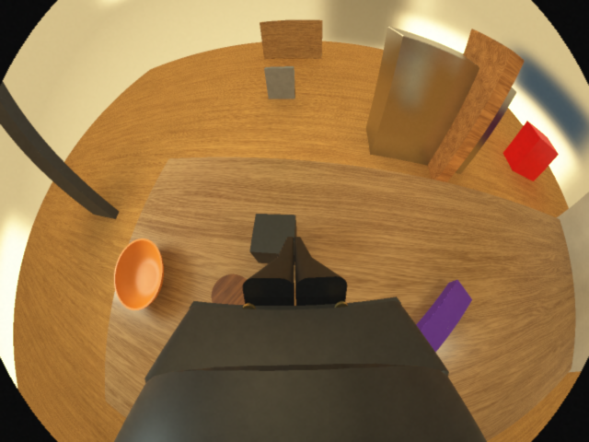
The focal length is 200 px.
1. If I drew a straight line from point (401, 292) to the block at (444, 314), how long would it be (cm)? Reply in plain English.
The block at (444, 314) lies at a distance from point (401, 292) of about 6.9 cm.
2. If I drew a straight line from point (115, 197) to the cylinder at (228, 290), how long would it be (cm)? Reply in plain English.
The cylinder at (228, 290) lies at a distance from point (115, 197) of about 183.2 cm.
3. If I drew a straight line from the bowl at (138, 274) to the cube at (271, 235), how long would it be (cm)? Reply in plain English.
The cube at (271, 235) lies at a distance from the bowl at (138, 274) of about 23.3 cm.
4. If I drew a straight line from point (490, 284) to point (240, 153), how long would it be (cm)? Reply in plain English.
Point (240, 153) lies at a distance from point (490, 284) of about 145.6 cm.
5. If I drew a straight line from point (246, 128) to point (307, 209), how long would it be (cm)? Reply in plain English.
Point (307, 209) lies at a distance from point (246, 128) of about 144.7 cm.
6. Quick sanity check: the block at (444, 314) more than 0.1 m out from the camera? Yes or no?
yes
